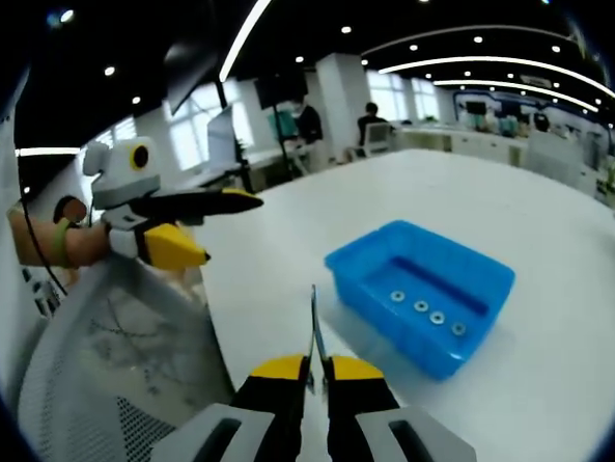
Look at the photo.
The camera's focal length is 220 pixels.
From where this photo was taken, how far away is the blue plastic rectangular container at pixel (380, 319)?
18cm
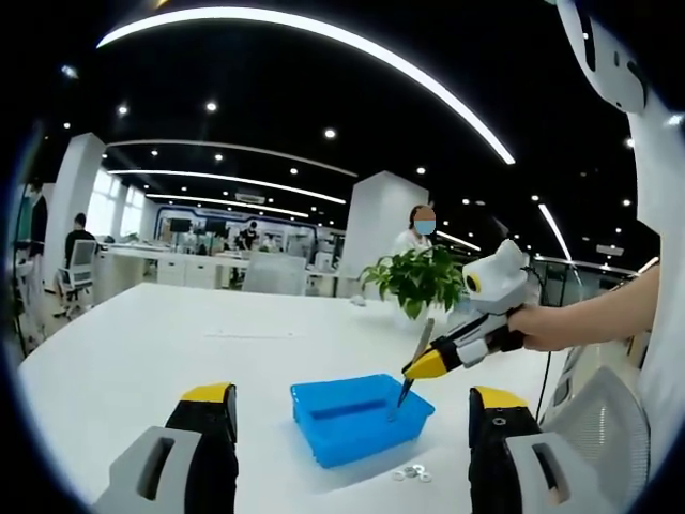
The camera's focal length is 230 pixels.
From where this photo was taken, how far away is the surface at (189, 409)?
6cm
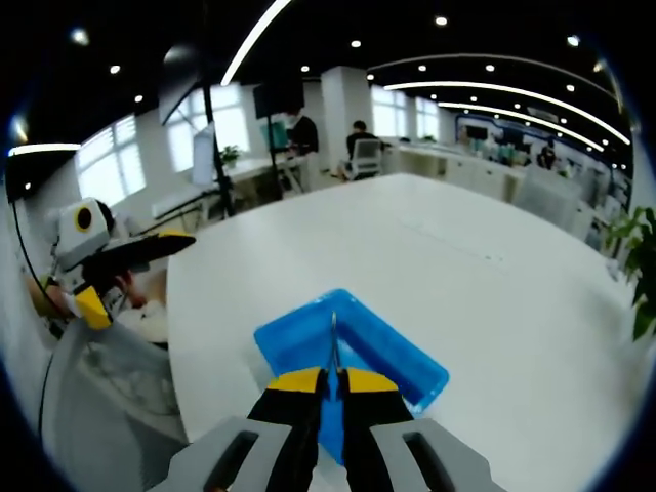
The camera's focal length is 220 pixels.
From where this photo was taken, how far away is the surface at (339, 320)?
28cm
